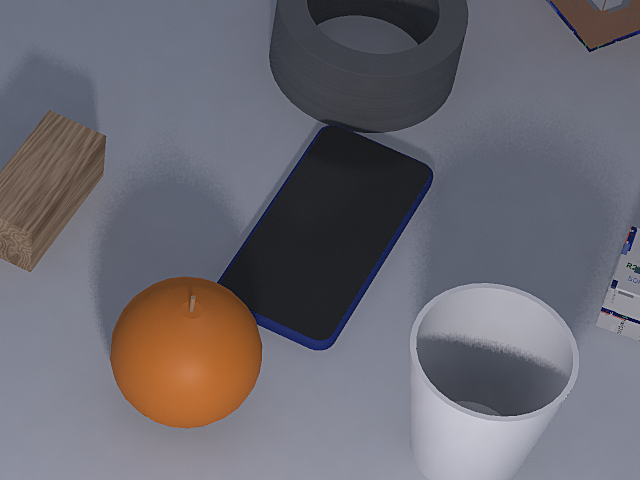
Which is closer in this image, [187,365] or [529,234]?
[187,365]

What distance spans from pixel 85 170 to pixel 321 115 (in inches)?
5.92

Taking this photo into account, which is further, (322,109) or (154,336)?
(322,109)

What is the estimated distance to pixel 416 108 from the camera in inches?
54.12

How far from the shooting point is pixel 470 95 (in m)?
1.407

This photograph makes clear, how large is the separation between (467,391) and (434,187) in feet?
0.485

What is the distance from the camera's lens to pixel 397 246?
1.329m

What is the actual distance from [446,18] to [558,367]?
0.847 feet

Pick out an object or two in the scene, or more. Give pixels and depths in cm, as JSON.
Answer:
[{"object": "phone", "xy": [326, 236], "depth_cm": 131.7}, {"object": "cup", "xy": [487, 374], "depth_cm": 124.9}]

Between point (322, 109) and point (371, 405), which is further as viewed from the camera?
point (322, 109)

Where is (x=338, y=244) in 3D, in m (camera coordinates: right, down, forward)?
(0.010, 0.002, 1.314)

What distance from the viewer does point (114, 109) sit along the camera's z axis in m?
1.367

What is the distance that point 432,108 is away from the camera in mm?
1388

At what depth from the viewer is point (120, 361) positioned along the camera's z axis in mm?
1203

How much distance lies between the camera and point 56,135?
51.44 inches

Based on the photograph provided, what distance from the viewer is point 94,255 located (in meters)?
1.300

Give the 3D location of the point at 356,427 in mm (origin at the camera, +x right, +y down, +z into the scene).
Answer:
(19, 96, 1250)
